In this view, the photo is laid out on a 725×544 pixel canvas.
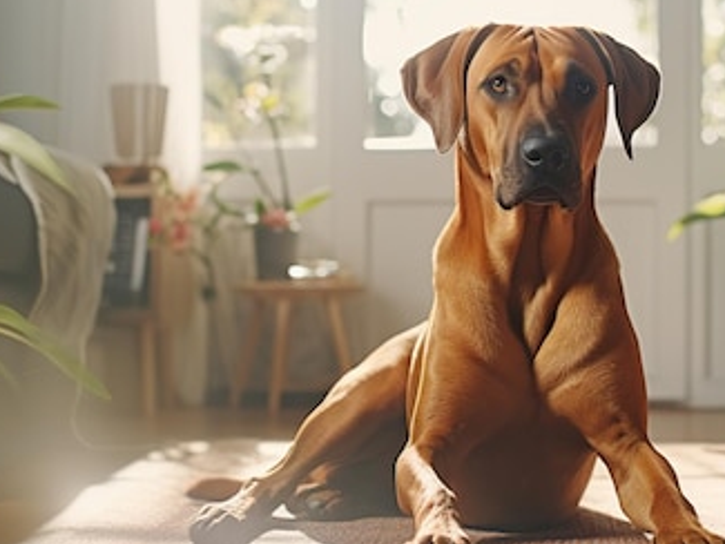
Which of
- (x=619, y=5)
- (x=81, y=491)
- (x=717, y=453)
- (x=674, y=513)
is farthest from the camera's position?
(x=619, y=5)

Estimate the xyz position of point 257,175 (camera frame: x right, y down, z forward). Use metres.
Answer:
(-0.31, -0.29, 4.23)

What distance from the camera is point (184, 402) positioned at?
420 cm

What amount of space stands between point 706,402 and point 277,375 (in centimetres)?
131

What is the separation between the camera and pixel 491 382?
5.81ft

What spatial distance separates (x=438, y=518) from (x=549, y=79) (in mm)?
572

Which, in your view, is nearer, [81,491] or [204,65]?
[81,491]

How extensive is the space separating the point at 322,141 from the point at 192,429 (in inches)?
44.7

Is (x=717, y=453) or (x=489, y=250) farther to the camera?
(x=717, y=453)

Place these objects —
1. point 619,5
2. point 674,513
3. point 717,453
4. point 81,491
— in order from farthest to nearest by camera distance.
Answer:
point 619,5 → point 717,453 → point 81,491 → point 674,513

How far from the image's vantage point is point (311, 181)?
169 inches

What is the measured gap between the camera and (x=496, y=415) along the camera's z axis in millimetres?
1775

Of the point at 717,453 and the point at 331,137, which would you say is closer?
the point at 717,453

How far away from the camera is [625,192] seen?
163 inches

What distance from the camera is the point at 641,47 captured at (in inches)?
165

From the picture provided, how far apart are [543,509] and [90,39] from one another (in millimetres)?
2753

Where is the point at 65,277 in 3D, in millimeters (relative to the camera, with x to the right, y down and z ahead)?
(-611, 12, 2937)

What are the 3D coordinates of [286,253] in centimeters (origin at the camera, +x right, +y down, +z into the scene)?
(-21, -5, 396)

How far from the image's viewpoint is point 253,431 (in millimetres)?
3455

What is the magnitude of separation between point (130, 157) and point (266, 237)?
43 centimetres

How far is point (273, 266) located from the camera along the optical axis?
3961mm

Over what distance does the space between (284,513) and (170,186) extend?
2105 mm

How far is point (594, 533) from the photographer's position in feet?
6.05
